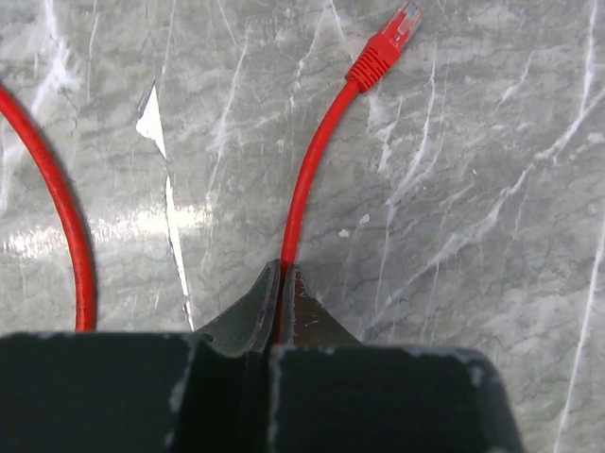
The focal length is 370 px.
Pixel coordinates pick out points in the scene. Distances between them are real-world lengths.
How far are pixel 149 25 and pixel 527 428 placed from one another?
243 millimetres

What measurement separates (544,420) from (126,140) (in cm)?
22.4

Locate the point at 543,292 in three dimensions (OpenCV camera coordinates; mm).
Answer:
(113, 30, 172)

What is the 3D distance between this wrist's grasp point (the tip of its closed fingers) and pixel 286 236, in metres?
0.01

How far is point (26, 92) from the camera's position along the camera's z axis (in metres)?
0.14

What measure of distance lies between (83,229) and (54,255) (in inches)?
0.58

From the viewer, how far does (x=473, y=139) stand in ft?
0.55

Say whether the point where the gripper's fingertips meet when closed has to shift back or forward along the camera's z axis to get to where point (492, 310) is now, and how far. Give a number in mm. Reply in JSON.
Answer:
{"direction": "forward", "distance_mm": 19}

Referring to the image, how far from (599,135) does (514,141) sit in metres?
0.05

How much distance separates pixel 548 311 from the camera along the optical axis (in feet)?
0.56

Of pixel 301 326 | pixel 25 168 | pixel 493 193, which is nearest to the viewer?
pixel 301 326

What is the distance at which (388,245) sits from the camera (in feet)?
0.53

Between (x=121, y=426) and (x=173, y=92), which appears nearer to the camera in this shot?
(x=121, y=426)

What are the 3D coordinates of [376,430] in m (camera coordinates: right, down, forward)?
(0.006, 0.016, 0.029)

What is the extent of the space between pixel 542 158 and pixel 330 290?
0.12 meters

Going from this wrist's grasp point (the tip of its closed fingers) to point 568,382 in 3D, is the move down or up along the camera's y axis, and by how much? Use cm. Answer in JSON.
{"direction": "down", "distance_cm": 5.5}

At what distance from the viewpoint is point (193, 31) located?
0.15 m

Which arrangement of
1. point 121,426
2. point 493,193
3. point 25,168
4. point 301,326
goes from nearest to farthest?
1. point 121,426
2. point 301,326
3. point 25,168
4. point 493,193

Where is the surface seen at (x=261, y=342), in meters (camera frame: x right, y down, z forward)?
(-0.008, 0.023, 0.074)

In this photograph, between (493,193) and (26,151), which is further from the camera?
(493,193)

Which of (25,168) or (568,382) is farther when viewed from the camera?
(568,382)

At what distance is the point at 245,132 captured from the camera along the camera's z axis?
0.15 m

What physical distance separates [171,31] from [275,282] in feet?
0.36

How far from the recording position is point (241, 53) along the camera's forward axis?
153 millimetres

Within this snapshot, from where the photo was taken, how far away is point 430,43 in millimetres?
164

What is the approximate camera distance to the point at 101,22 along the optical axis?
5.71 inches

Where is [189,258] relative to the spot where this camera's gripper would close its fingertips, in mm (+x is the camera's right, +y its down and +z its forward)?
(-39, -6, 0)
